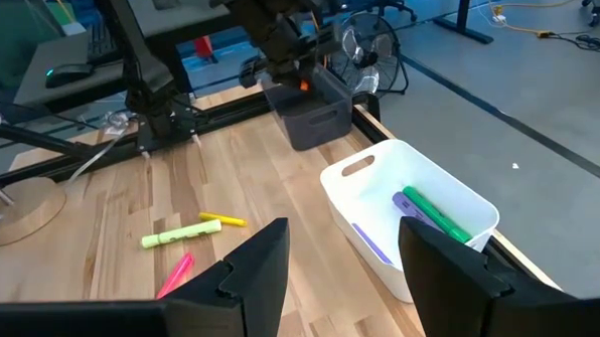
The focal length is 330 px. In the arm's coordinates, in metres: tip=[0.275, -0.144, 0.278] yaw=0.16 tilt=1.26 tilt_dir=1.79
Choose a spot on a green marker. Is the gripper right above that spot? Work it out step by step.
Green marker: pixel (438, 214)
Spot straight below the gripper: below the image
Gap right in the image ≈ 0.114 m
Gap up in the image ≈ 0.234 m
Image right, in the arm's axes = (cos(yaw), sin(yaw)) = (cos(0.16), sin(0.16)) = (0.987, 0.159)
Image up, in the arm's axes = (-sin(yaw), cos(yaw)) = (-0.159, 0.987)
Move = gap right × image right + gap up × image up = 0.114 × (0.987, 0.159) + 0.234 × (-0.159, 0.987) = (0.075, 0.249) m
New position = tip + move = (0.275, -0.144) + (0.075, 0.249) = (0.350, 0.105) m
Distance to move = √(0.075² + 0.249²) = 0.260 m
Lined up (within 0.02 m)? 0.260 ≥ 0.02, so no
